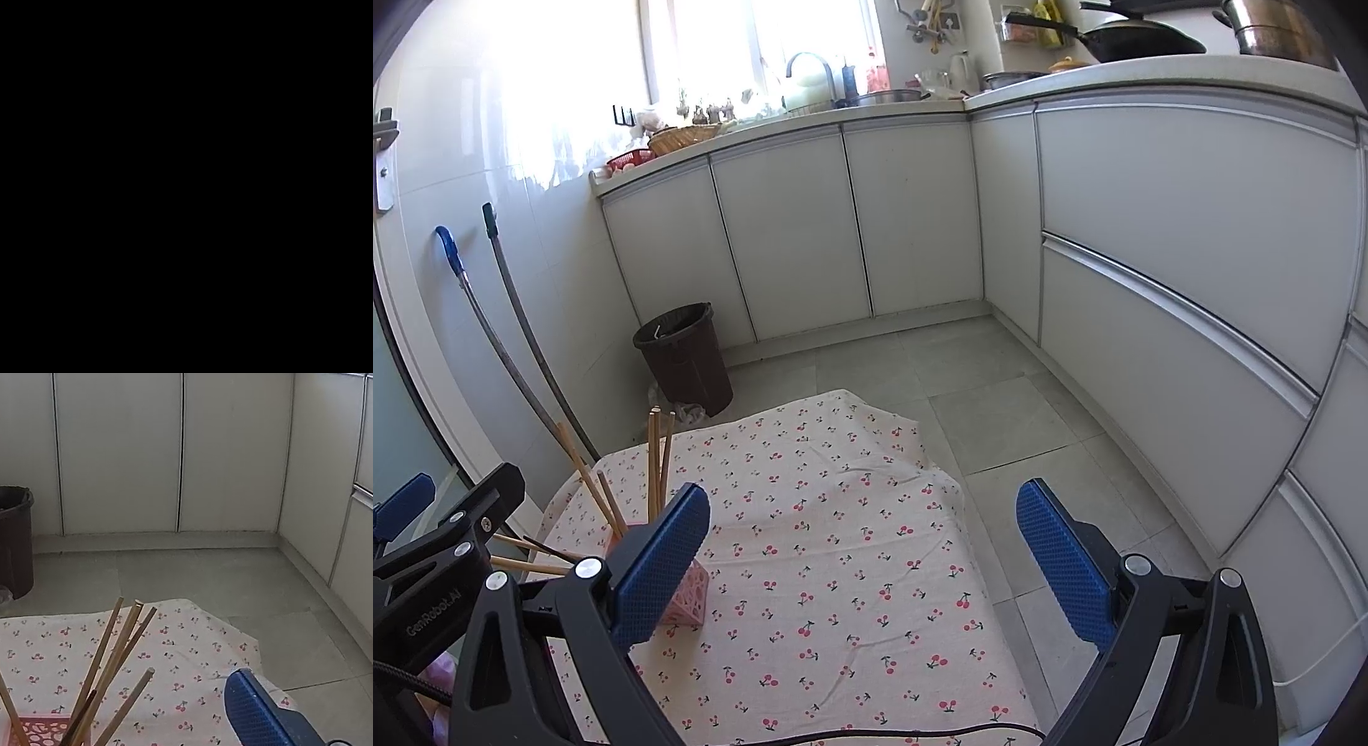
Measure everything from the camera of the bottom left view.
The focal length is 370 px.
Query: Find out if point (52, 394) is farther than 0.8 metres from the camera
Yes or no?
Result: yes
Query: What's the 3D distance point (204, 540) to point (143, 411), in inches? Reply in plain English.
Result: Point (204, 540) and point (143, 411) are 20.7 inches apart.
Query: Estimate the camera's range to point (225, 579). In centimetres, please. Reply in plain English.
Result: In this image, the depth of point (225, 579) is roughly 127.0 centimetres.
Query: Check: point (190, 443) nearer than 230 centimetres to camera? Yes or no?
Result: yes
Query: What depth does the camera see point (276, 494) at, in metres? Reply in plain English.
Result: Looking through the camera, point (276, 494) is about 1.369 metres away.
